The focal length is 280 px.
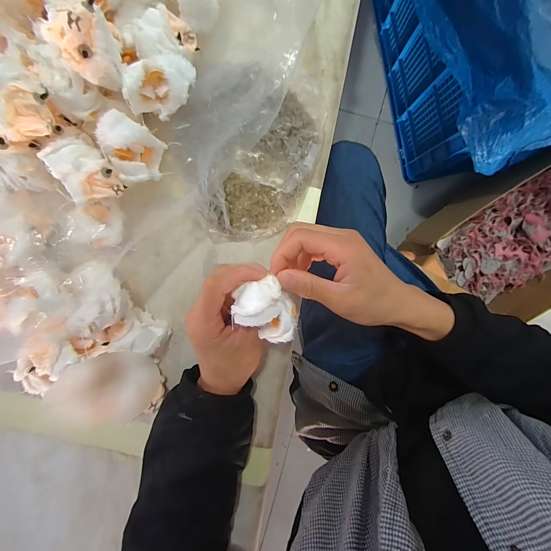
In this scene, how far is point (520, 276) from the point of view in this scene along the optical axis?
33.06 inches

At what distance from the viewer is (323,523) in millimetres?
269

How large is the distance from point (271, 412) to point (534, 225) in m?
0.919

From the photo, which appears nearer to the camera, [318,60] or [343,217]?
[318,60]

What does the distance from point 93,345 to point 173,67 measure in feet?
0.906

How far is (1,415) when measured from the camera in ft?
1.150

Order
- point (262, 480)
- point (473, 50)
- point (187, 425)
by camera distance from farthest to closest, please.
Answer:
point (473, 50) > point (262, 480) > point (187, 425)

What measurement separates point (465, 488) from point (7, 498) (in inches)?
20.08

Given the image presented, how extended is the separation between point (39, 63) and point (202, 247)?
0.206 metres

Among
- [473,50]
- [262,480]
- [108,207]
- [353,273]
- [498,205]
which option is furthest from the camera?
[498,205]

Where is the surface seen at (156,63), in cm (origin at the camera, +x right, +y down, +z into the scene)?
(-10.4, -18.6, 24.4)

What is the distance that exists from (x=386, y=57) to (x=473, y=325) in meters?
0.971

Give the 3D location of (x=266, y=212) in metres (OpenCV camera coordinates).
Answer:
(-0.010, -0.070, 0.307)

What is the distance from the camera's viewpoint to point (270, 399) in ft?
1.083

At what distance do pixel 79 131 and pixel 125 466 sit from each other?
37.6 cm

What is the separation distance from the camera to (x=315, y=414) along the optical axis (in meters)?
0.443

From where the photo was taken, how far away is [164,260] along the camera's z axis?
0.326 meters

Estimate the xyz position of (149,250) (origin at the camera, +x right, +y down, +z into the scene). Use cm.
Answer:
(-14.2, -2.9, 32.3)

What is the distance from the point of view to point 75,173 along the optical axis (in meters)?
0.251

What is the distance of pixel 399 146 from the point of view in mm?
950

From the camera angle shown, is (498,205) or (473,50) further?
(498,205)

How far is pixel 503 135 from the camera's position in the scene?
54.6cm
